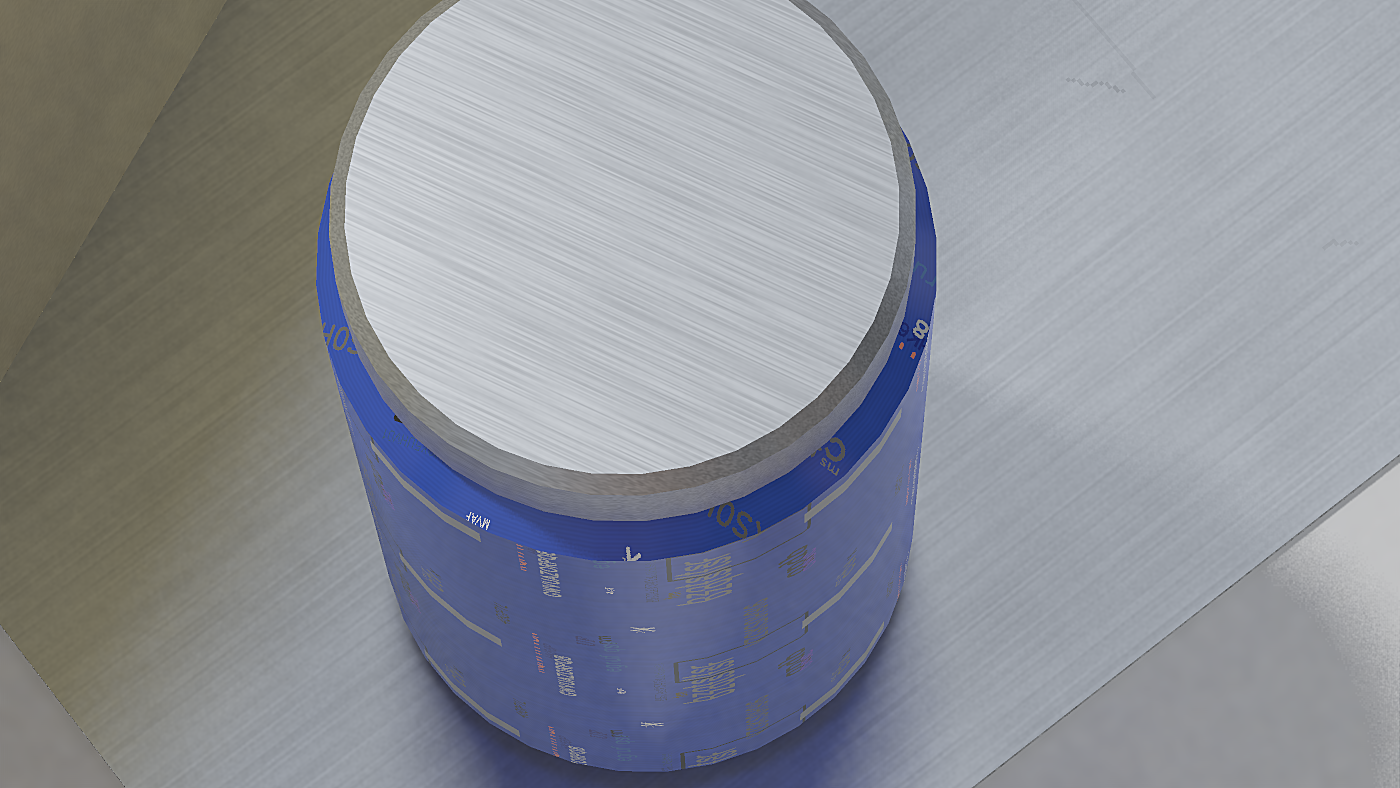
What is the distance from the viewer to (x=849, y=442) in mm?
621

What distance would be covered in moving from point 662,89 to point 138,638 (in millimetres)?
161

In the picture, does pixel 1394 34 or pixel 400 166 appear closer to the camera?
pixel 400 166

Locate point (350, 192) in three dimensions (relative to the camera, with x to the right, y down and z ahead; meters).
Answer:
(-0.041, -0.024, 0.612)

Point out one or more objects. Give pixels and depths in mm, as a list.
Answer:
- jar (633, 362): 606 mm

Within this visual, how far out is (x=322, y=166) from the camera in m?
0.76

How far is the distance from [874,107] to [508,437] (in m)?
0.06

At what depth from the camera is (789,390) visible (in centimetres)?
60.5

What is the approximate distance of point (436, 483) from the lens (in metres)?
0.62

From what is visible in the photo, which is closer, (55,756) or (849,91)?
(849,91)

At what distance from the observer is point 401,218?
611 mm

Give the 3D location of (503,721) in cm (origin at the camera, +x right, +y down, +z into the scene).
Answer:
(-2.7, 4.5, 72.2)

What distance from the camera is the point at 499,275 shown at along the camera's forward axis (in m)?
0.61

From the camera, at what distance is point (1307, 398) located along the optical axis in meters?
0.75

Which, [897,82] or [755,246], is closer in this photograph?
[755,246]

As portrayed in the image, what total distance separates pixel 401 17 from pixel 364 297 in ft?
0.54

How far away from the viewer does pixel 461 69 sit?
61.7 centimetres

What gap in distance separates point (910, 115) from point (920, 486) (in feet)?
0.18
